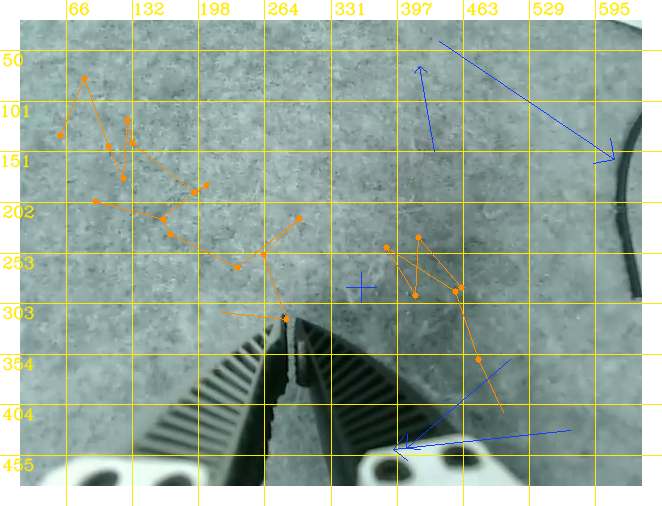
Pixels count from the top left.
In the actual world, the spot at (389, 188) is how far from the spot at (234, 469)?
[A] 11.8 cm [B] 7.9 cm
[A]
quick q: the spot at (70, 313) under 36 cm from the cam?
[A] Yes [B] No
[A]
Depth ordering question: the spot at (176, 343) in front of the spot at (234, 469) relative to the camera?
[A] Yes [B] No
[B]
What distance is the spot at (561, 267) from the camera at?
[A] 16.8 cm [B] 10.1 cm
[A]
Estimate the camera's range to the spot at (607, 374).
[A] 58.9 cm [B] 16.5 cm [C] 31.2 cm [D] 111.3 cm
[B]
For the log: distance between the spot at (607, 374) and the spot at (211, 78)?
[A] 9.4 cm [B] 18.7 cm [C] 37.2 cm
[B]
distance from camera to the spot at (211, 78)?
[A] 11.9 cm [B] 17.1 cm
[B]
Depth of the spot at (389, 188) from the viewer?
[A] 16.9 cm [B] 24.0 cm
[A]
